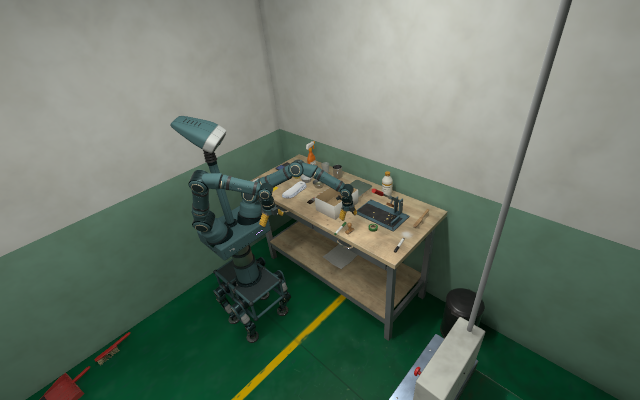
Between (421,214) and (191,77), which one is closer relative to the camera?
(421,214)

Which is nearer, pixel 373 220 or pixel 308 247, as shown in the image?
pixel 373 220

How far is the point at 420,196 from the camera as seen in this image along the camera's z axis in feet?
7.880

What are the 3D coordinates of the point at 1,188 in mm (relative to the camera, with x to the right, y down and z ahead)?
(-1810, -65, 1885)

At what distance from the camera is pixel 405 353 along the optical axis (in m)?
2.422

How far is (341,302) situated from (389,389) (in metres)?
0.778

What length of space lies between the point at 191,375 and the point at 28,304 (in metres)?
1.172

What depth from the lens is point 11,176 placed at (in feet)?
6.227

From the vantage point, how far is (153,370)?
2481mm

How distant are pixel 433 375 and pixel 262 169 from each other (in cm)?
241.0

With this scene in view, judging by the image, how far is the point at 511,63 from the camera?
1617 mm

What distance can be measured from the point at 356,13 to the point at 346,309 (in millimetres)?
2195

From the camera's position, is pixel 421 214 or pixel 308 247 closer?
pixel 421 214

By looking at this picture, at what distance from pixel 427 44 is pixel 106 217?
2.388 m

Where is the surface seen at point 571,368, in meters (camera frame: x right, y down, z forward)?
(1.668, 1.117, 2.199)

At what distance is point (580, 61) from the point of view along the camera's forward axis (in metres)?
1.434

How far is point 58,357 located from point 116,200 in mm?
1259

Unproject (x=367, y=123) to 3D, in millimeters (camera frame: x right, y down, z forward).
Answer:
(348, -560, 2426)

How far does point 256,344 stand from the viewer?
101.66 inches

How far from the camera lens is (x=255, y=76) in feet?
9.286

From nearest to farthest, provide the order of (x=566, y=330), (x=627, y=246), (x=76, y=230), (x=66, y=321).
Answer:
(x=627, y=246) < (x=566, y=330) < (x=76, y=230) < (x=66, y=321)

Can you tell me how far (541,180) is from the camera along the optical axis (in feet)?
5.823

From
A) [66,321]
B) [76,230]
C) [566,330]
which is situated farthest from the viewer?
[66,321]
